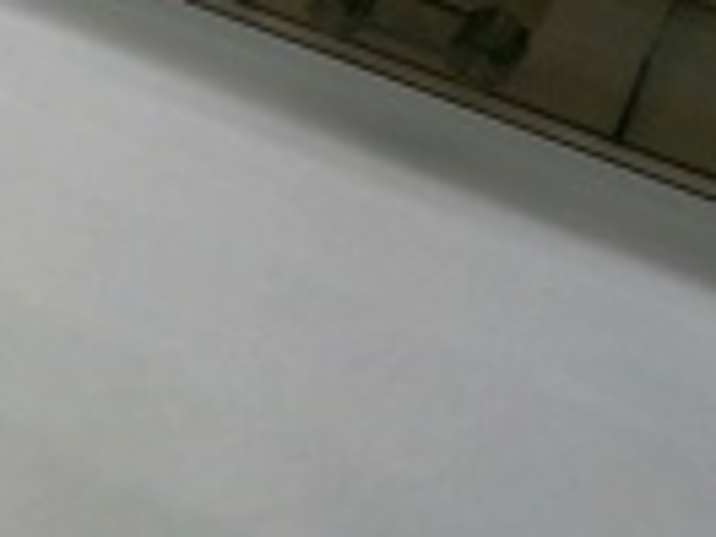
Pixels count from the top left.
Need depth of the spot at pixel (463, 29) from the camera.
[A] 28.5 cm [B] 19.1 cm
[B] 19.1 cm

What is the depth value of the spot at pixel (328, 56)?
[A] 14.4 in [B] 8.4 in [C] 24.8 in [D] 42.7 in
[B] 8.4 in

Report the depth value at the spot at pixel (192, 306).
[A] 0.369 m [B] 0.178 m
[B] 0.178 m

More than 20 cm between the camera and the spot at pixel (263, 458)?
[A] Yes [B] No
[B] No

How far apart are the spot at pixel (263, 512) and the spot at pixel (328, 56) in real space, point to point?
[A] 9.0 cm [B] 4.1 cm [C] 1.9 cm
[A] 9.0 cm

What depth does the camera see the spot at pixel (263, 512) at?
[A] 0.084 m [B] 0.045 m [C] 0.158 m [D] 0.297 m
[C] 0.158 m

